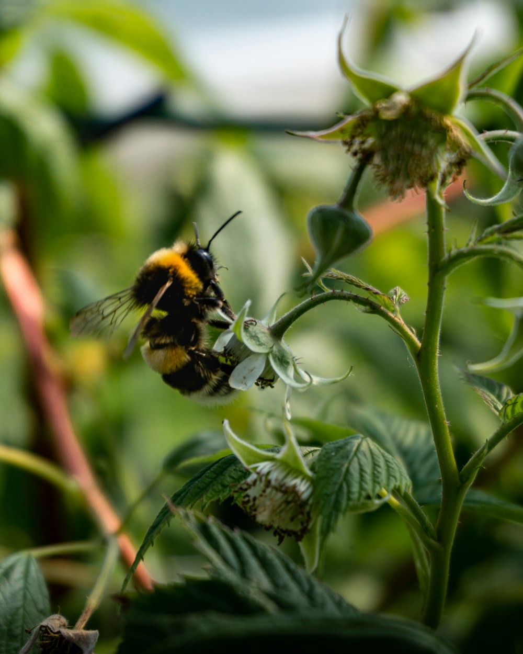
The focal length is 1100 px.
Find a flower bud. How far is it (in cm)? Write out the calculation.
Location: (335, 235)
Edges: (307, 284), (352, 210)
Apparent span = sqrt((352 - 307)^2 + (284 - 210)^2) = 87 px
Physical span ≈ 1.0 cm
Distance = focal length * physical span / apparent span = 1100 * 1.0 / 87 = 12.6 cm
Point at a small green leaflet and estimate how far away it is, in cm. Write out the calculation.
Location: (354, 478)
Edges: (315, 504), (389, 455)
Apparent span = sqrt((389 - 315)^2 + (504 - 455)^2) = 89 px
Physical span ≈ 1.0 cm
Distance = focal length * physical span / apparent span = 1100 * 1.0 / 89 = 12.4 cm
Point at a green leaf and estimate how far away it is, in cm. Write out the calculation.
Location: (261, 570)
Edges: (182, 517), (355, 613)
Apparent span = sqrt((355 - 182)^2 + (613 - 517)^2) = 198 px
Physical span ≈ 2.3 cm
Distance = focal length * physical span / apparent span = 1100 * 2.3 / 198 = 12.8 cm
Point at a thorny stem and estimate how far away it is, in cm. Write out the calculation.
Location: (439, 414)
Edges: (433, 185), (436, 627)
Apparent span = sqrt((436 - 433)^2 + (627 - 185)^2) = 442 px
Physical span ≈ 5.4 cm
Distance = focal length * physical span / apparent span = 1100 * 5.4 / 442 = 13.4 cm
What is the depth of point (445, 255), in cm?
13.2
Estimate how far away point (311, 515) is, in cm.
13.3
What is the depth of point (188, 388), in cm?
17.4
